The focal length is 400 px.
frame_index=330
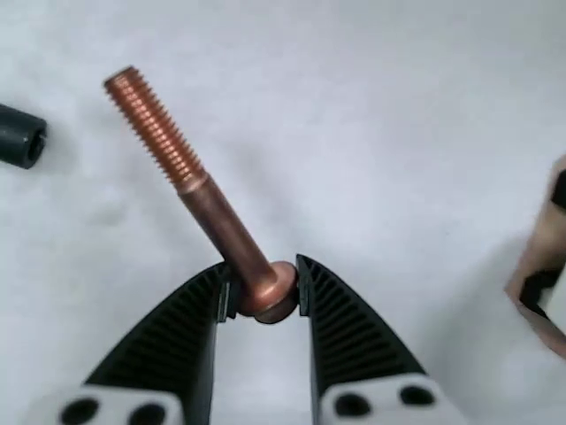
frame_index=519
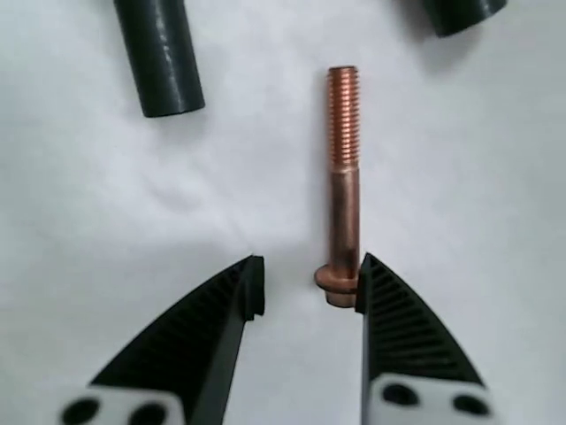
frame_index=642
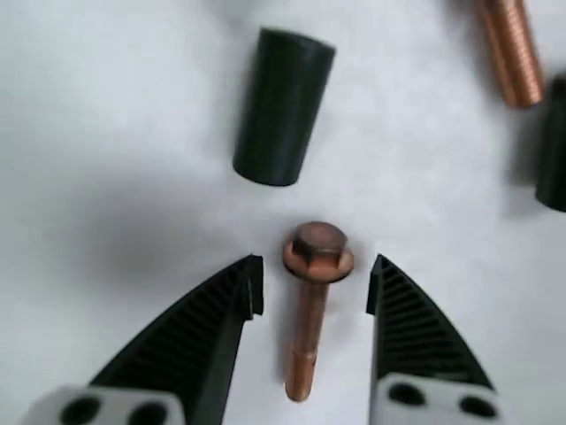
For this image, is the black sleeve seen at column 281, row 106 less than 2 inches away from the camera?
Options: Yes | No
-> No
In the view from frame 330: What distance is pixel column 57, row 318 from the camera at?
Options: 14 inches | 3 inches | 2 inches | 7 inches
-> 7 inches
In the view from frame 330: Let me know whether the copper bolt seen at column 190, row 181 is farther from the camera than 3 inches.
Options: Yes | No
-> Yes
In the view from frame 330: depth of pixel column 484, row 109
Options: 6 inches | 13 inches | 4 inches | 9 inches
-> 6 inches
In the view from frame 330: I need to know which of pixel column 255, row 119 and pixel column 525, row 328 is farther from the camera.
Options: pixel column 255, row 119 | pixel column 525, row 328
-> pixel column 525, row 328
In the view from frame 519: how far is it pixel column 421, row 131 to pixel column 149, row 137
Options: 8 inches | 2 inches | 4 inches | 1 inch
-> 4 inches
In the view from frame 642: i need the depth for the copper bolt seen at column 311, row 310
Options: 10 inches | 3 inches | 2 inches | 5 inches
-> 5 inches
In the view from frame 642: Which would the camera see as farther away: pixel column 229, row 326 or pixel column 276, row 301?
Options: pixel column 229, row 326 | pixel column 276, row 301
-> pixel column 276, row 301
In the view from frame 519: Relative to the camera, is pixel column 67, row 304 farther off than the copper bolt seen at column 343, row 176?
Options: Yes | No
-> Yes
